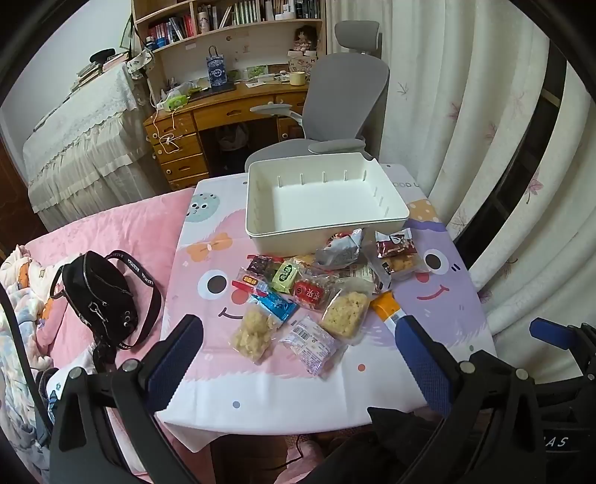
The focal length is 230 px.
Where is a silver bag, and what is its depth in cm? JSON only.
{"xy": [341, 251], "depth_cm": 36.7}
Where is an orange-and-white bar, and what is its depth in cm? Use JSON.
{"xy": [387, 308], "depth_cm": 37.3}
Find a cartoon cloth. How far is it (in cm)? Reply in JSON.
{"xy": [260, 395], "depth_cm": 31.6}
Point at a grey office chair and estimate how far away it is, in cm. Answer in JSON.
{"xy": [335, 104], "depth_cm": 86.0}
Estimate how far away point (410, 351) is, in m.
0.094
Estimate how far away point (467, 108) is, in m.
0.306
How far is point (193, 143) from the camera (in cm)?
123.1
